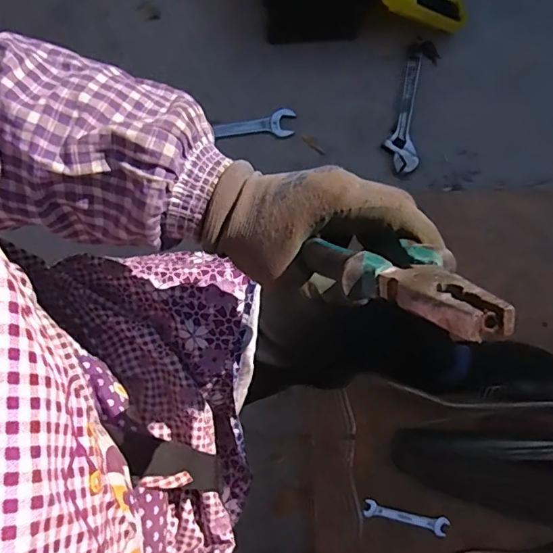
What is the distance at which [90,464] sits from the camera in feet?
0.680

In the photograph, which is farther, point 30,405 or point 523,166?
point 523,166

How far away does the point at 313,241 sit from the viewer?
0.304 meters

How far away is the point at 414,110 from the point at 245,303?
73.6cm

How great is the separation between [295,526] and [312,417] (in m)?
0.180

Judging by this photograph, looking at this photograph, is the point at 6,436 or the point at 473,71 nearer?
the point at 6,436

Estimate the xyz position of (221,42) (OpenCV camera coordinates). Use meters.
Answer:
(-0.116, -0.494, 1.043)

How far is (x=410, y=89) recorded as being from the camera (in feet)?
3.371

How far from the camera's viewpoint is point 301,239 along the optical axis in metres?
0.304

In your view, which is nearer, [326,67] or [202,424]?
[202,424]

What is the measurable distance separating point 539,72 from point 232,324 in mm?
962

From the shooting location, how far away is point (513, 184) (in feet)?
3.271

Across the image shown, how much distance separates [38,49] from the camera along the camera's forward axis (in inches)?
12.94

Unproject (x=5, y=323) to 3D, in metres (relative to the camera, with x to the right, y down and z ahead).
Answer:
(-0.091, 0.016, 0.166)

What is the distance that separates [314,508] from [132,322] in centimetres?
55.7

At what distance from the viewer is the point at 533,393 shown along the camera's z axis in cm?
52.7

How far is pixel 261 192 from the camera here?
31.4cm

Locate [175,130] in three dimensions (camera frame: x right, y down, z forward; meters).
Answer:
(-0.062, -0.090, 0.304)

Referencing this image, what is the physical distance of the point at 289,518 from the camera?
0.834m

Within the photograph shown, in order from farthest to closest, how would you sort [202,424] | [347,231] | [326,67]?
[326,67] → [202,424] → [347,231]

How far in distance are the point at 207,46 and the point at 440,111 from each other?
50.6 cm

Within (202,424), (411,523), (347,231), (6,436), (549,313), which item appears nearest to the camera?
(6,436)

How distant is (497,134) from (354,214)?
0.866 meters
